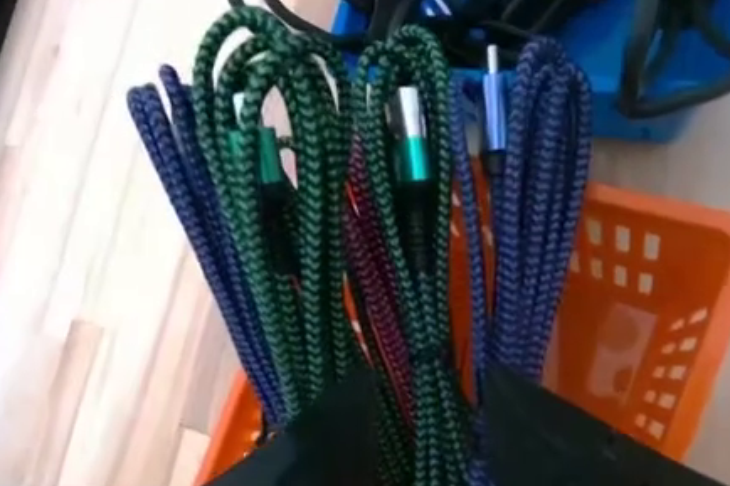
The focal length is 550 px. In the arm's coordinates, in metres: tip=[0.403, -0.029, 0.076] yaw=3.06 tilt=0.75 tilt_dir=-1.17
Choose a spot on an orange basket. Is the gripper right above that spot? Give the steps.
Orange basket: at (648, 310)
Spot straight below the gripper: (466, 404)
Offset right in the picture ≈ 0.046 m
Offset up in the picture ≈ 0.031 m
Picture right, in the arm's axes = (cos(yaw), sin(yaw)) = (cos(3.06), sin(3.06)) = (-0.997, 0.082)
Picture up, in the arm's axes = (-sin(yaw), cos(yaw)) = (-0.082, -0.997)
Move = offset right × picture right + offset up × picture up = 0.046 × (-0.997, 0.082) + 0.031 × (-0.082, -0.997) = (-0.048, -0.027) m
Goal = tip + move = (0.403, -0.029) + (-0.048, -0.027) = (0.355, -0.056) m
Length of the move = √((-0.048)² + (-0.027)²) = 0.055 m
Lined up (within 0.02 m)? 0.055 ≥ 0.02, so no
